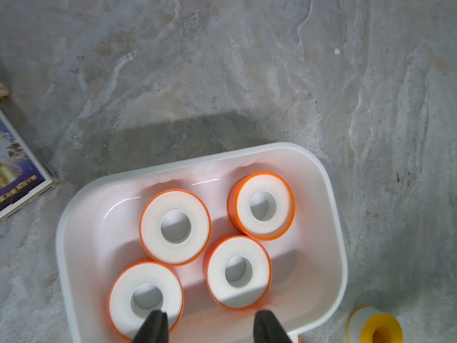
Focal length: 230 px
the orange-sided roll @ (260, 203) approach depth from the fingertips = 17.4 cm.
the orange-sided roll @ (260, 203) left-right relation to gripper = Right.
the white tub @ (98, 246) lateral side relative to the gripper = Left.
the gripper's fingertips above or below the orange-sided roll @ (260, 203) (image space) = Below.
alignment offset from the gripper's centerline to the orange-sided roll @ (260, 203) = 5.8 cm to the right, then 5.1 cm down.
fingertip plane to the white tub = 12.8 cm.
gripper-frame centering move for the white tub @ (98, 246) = 11.7 cm to the left, then 7.3 cm down.
